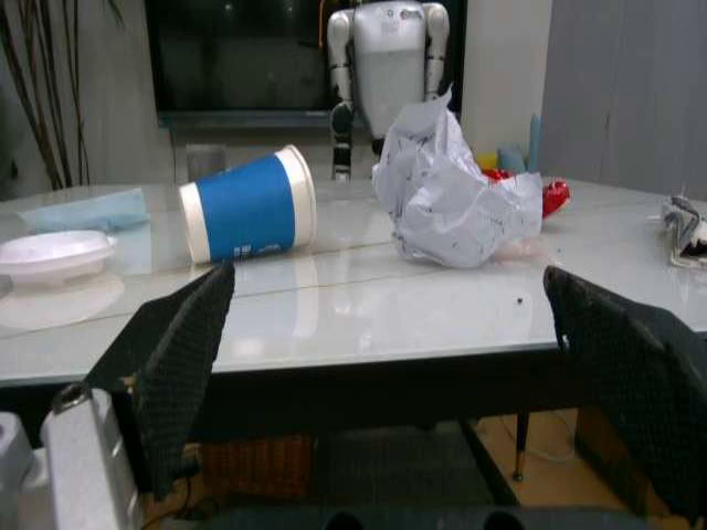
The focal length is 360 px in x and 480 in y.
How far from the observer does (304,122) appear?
2.32m

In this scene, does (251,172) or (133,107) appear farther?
(133,107)

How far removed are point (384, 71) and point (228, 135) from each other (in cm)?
171.0

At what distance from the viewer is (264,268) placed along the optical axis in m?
0.34

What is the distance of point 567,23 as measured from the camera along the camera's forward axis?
1564 millimetres

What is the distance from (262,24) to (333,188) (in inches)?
70.51

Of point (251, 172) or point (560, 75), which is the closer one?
point (251, 172)

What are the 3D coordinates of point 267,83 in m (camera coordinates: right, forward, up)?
(-0.540, 2.264, 0.867)

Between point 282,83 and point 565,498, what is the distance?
7.086ft

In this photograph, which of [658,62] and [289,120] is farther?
[289,120]

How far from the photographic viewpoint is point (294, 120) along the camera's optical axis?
2306 mm

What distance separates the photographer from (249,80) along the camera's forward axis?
224.7cm

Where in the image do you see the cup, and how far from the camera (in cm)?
(249,204), 33.6 cm

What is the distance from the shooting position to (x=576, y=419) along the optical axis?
147.2 cm

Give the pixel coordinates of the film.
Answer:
[458,187]

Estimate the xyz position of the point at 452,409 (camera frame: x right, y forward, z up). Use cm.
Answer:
(6.4, 22.7, -7.0)

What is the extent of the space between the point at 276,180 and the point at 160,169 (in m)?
2.42

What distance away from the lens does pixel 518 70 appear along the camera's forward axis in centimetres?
247.2

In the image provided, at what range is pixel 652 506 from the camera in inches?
41.81
